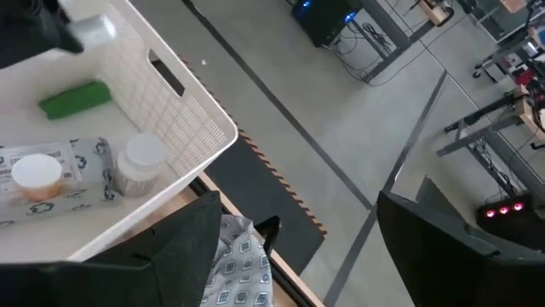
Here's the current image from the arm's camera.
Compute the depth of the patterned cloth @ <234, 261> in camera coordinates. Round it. roughly 0.4 m
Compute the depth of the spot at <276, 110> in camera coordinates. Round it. roughly 2.0 m
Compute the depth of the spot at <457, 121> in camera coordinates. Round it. roughly 3.3 m
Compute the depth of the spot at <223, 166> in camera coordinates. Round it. roughly 1.6 m
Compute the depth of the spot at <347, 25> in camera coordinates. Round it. roughly 2.8 m
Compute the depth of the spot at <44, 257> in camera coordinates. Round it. roughly 0.4 m
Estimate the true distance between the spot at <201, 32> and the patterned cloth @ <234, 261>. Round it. roughly 1.9 m
